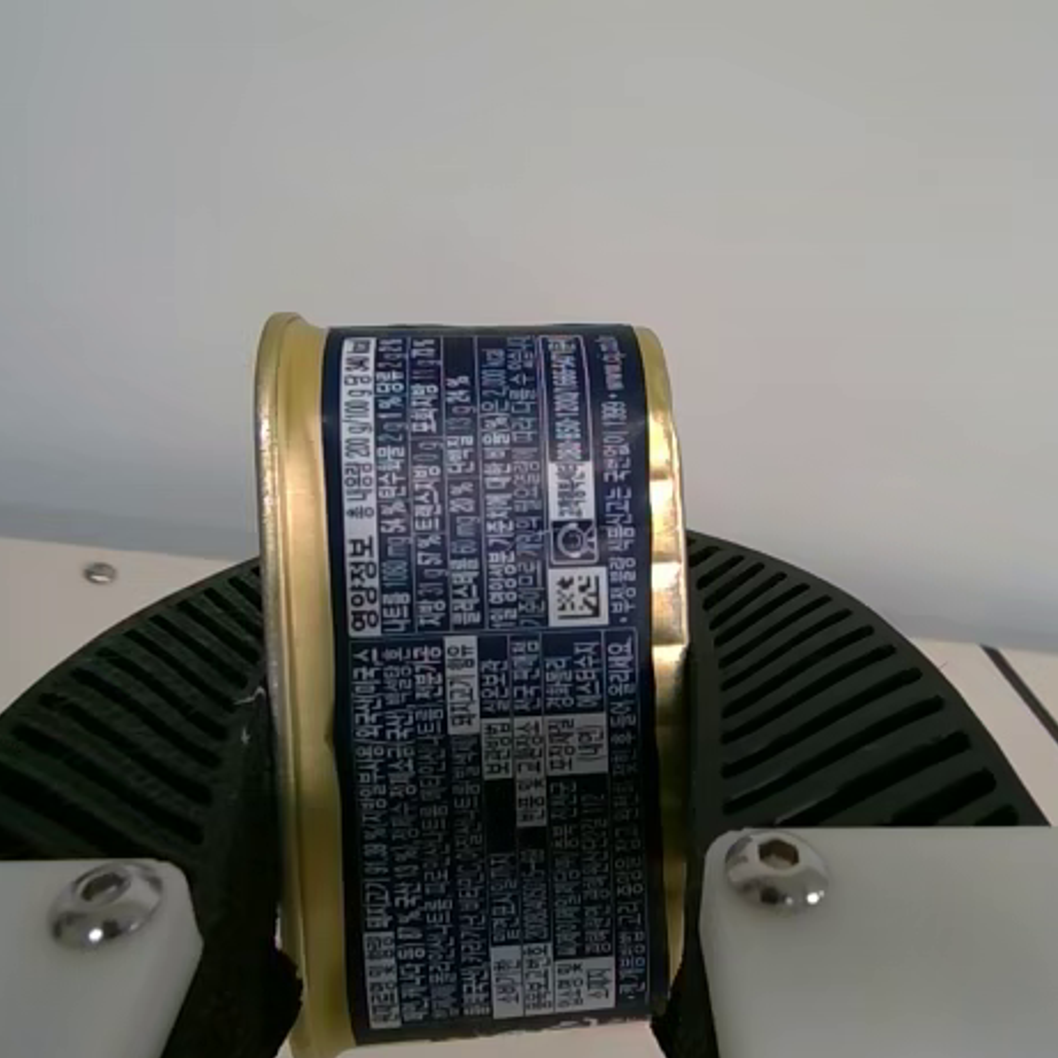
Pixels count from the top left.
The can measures 4.5 cm across.
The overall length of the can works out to 8.1 cm.
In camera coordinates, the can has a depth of 10.0 cm.
